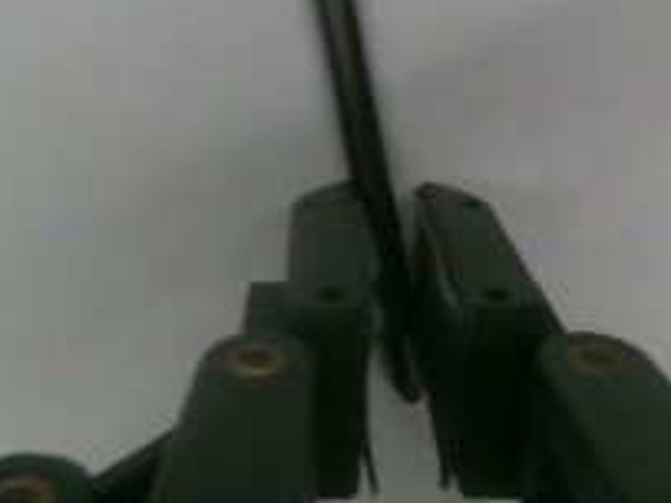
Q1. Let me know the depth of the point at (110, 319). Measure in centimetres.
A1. About 10.9 cm.

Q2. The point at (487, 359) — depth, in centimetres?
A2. About 7.4 cm.

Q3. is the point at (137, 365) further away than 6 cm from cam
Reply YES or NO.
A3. YES.

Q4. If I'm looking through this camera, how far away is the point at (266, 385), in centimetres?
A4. About 6.6 cm.

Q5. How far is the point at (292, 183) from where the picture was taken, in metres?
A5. About 0.106 m.

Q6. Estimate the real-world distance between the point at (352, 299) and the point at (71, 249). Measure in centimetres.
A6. About 5.3 cm.

